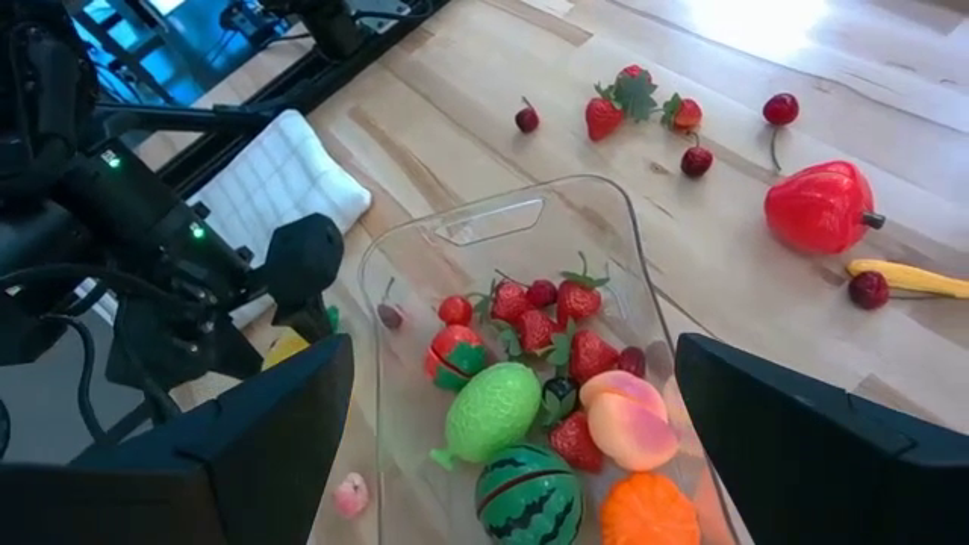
(1) If the end effector should aim straight at the green fruit @ (491, 411), what in-plane move is needed? Tell me briefly.
Solution: Shift 0.6 cm to the left and 13.1 cm down.
(2) How far does the striped melon ball @ (529, 503) sit from the gripper fingertips? Tell me briefly.
Solution: It measures 17.9 cm.
